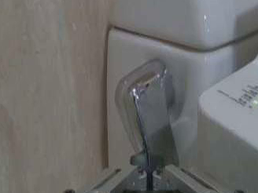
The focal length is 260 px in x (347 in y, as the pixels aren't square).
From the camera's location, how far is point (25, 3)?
0.871ft

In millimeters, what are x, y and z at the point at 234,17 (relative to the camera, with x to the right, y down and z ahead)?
(103, -58, 244)

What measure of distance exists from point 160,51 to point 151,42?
0.017 m

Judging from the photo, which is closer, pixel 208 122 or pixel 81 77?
pixel 208 122

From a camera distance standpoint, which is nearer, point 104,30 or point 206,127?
point 206,127

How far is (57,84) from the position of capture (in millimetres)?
300

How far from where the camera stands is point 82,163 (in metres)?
0.335

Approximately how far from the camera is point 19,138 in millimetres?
278

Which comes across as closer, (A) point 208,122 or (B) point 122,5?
(A) point 208,122

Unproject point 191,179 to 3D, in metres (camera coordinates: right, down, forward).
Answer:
(0.037, 0.037, 0.151)

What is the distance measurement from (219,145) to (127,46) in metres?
0.168

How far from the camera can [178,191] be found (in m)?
0.152

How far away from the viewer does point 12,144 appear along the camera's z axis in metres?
0.274

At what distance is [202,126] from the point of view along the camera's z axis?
0.175 m

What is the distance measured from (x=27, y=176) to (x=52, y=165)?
3.0 cm

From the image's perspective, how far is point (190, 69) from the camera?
0.245m

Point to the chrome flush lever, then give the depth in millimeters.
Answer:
[150,112], 204 millimeters

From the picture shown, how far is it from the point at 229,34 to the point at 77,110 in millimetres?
190
